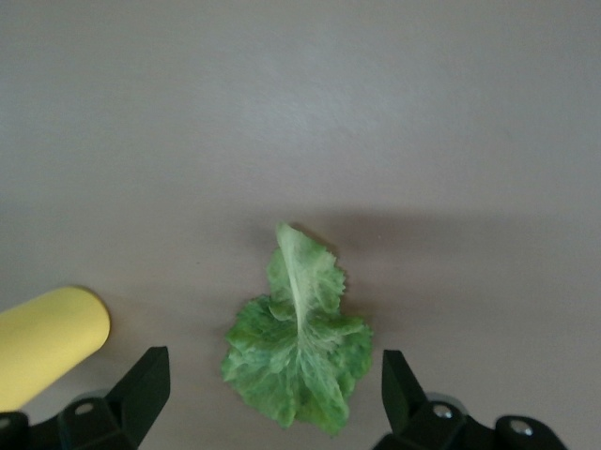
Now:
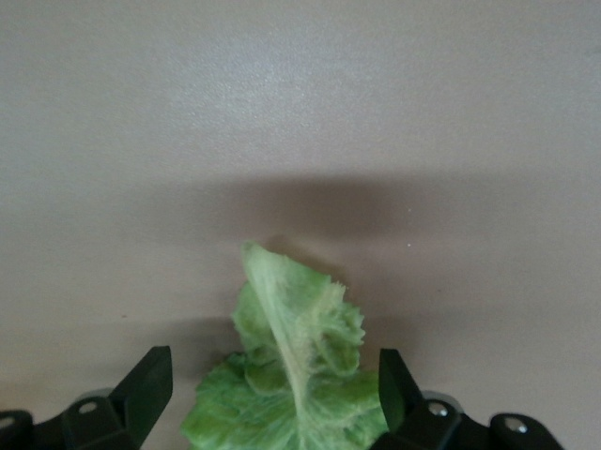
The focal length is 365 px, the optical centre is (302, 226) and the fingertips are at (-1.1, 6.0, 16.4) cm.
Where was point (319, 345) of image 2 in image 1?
[316, 290]
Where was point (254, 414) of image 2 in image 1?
[271, 334]
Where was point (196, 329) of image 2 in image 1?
[242, 276]
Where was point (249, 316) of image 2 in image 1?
[276, 269]
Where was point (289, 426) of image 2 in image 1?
[292, 341]
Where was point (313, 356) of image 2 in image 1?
[311, 297]
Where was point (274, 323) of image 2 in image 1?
[291, 273]
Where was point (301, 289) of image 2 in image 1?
[308, 252]
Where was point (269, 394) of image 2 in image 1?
[282, 319]
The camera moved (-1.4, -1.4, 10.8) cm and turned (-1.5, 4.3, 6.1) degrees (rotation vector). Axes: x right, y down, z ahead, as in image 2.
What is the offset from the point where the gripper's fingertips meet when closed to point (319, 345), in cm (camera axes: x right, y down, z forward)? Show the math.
Match in image 1: (316, 290)
Lens distortion: small
Corrected for the turn = (316, 290) rotated by (1.5, -4.3, -6.1) degrees = (295, 280)
Disparity in y = 280 - 345 = -65 px
Pixels from centre = 280 - 226 = 54 px
Depth = (focal length * move down - pixels from centre * move ahead) / disparity = (365 * (-1.4) - 54 * 10.8) / (-65) = (-511 - 583.2) / (-65) = -1094.2 / (-65) = 16.8 cm
Right of the camera = (x - centre x) * depth / focal length = (319 - 302) * 16.8 / 365 = 0.8 cm
Down from the camera = (y - centre y) * depth / focal length = (345 - 226) * 16.8 / 365 = 5.5 cm
From the fingertips = (right, down, depth) - fingertips = (0.8, 5.5, 16.8) - (-1.1, 6.0, 16.4) = (1.9, -0.5, 0.4) cm
Between the fingers? yes
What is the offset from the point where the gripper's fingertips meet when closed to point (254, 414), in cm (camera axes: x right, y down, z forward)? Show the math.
Match in image 1: (271, 334)
Lens distortion: small
Corrected for the turn = (271, 334) rotated by (1.5, -4.3, -6.1) degrees = (255, 329)
Disparity in y = 329 - 414 = -85 px
Pixels from centre = 329 - 226 = 103 px
Depth = (focal length * move down - pixels from centre * move ahead) / disparity = (365 * (-1.4) - 103 * 10.8) / (-85) = (-511 - 1112.4) / (-85) = -1623.4 / (-85) = 19.1 cm
Right of the camera ~ -2.6 cm
Down from the camera ~ 10.0 cm
From the fingertips = (right, down, depth) - fingertips = (-2.6, 10.0, 19.1) - (-1.1, 6.0, 16.4) = (-1.5, 4.0, 2.7) cm
Between the fingers? no
